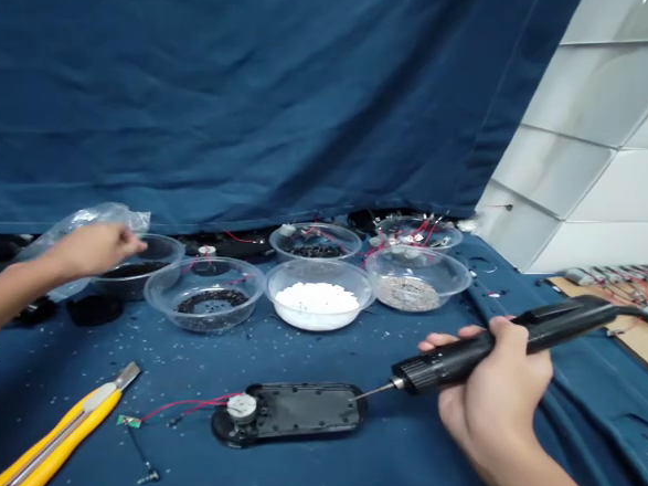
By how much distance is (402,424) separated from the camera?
0.303 meters

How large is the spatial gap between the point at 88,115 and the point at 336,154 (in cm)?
33.9

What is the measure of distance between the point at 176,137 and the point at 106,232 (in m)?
0.215

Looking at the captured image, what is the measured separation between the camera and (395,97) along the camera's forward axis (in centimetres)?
51.8

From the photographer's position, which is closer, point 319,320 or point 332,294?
point 319,320

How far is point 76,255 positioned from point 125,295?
136 millimetres

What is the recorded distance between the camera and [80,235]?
1.183 feet

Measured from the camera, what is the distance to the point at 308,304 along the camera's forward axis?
0.451 m

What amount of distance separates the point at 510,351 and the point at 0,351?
502 mm

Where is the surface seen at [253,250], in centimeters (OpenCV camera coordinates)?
(-11.3, 1.7, 55.0)

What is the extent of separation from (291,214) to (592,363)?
0.493 m

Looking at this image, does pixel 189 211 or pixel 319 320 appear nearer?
pixel 319 320

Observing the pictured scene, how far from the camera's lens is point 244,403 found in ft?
0.885

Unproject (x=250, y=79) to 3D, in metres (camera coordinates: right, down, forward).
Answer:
(-0.092, -0.268, 0.470)

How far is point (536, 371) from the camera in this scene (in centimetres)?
24.3

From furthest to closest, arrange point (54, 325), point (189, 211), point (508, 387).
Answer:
1. point (189, 211)
2. point (54, 325)
3. point (508, 387)

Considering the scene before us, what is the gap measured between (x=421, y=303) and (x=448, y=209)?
0.909ft

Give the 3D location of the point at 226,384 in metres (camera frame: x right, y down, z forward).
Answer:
(-0.100, 0.193, 0.331)

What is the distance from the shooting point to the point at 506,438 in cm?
20.6

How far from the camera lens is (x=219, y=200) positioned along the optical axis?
0.547 metres

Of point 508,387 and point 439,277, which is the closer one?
point 508,387

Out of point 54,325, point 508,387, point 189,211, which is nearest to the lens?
point 508,387

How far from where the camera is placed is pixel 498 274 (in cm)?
58.0
